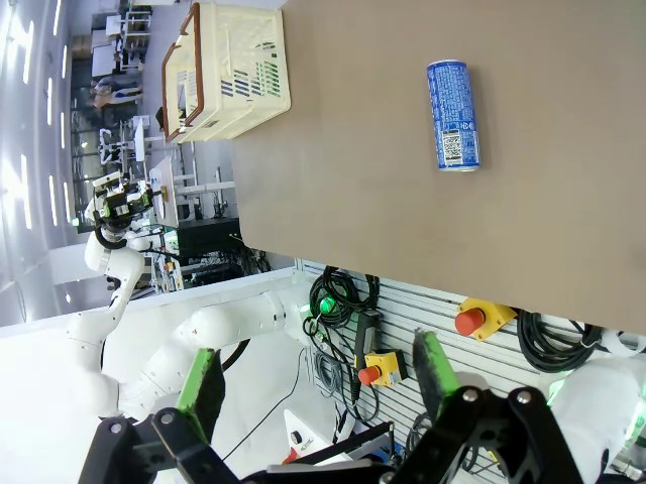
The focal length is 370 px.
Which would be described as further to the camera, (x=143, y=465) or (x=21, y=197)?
(x=21, y=197)

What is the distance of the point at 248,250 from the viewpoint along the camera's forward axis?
10.672ft

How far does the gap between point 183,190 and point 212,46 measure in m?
2.851

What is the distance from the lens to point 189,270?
133.48 inches

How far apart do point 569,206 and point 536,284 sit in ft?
0.343

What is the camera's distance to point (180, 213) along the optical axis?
421.9 cm

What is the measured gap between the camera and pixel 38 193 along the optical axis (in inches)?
154.41

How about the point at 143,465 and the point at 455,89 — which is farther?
the point at 455,89

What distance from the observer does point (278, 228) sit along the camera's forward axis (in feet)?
2.970

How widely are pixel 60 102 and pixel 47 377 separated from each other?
5919 millimetres

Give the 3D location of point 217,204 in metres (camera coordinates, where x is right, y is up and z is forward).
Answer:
(-1.196, 0.496, 4.019)

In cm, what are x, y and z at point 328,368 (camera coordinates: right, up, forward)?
(1.8, -36.9, 107.2)

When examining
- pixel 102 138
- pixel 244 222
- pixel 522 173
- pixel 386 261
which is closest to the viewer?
pixel 522 173

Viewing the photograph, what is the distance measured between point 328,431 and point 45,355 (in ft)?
4.899

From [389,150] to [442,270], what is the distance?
0.663 feet

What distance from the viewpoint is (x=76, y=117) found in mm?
5402

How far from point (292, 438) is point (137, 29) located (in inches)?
290.50

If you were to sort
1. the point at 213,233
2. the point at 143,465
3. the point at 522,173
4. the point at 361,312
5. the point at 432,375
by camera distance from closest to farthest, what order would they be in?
the point at 143,465 < the point at 432,375 < the point at 522,173 < the point at 361,312 < the point at 213,233

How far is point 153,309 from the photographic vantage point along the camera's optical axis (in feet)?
5.516

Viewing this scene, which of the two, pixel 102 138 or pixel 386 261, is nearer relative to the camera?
pixel 386 261

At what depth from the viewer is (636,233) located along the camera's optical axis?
27.1cm

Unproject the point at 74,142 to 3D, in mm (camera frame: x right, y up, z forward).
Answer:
(-4602, 1949, 5469)

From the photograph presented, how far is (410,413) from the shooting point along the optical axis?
2.662ft
